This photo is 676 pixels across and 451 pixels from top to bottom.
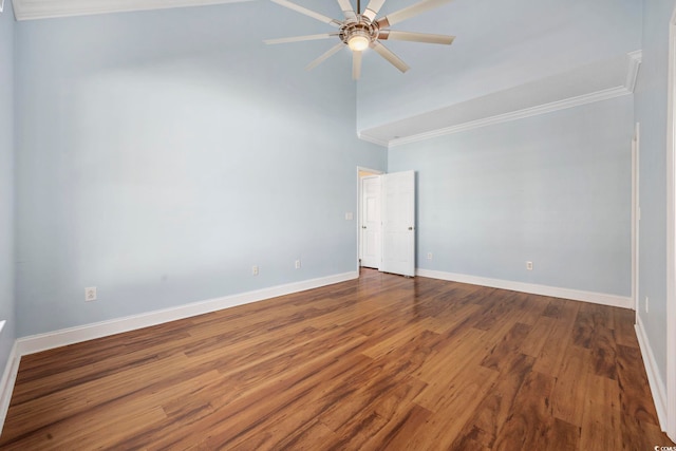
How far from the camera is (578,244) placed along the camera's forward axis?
370 centimetres

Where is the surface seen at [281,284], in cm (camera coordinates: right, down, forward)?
(-84, 88, 400)

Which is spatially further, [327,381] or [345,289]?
[345,289]

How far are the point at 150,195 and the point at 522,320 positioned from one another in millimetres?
4288

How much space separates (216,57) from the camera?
332 cm

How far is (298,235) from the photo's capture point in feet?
13.8

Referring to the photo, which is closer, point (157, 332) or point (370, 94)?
point (157, 332)

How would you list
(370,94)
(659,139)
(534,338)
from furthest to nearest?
1. (370,94)
2. (534,338)
3. (659,139)

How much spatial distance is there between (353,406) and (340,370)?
1.31ft

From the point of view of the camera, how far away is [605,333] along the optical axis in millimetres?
2648

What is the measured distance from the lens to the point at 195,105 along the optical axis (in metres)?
3.17

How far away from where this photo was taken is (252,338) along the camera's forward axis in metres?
2.59

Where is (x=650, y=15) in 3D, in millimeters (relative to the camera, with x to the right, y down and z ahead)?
(2533, -1706, 2174)

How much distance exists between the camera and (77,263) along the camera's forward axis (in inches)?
97.9

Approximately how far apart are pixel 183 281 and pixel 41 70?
2.28 metres

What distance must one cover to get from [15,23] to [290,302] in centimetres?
370

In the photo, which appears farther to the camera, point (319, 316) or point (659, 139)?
point (319, 316)

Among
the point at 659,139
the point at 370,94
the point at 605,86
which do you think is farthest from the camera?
the point at 370,94

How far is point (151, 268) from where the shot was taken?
2871mm

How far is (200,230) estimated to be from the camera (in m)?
3.21

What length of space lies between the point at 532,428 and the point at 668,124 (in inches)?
71.0

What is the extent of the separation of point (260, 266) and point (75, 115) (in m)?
2.44

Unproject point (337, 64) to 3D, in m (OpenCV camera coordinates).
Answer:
(-0.01, -2.86, 4.77)
